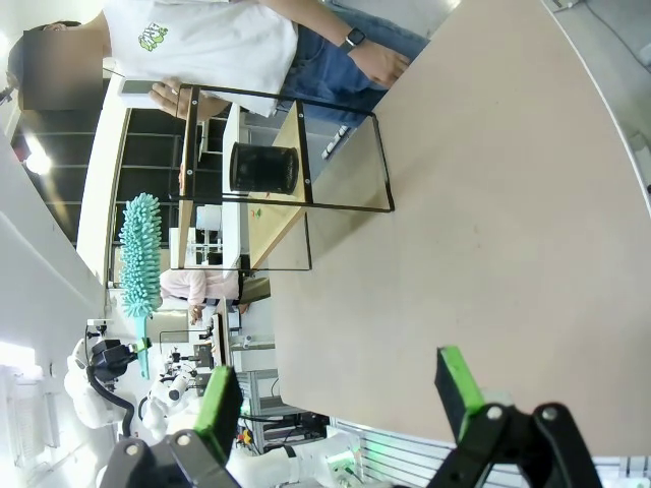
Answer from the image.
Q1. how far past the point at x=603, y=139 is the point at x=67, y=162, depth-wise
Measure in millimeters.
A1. ~4865 millimeters

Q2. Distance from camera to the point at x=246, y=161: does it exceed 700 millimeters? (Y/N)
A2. N

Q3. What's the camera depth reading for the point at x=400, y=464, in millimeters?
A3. ~792 millimeters

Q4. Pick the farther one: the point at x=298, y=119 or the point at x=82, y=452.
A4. the point at x=82, y=452

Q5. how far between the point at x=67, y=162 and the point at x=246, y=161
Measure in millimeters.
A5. ~6485 millimeters

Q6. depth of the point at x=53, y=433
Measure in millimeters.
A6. ~2422 millimeters

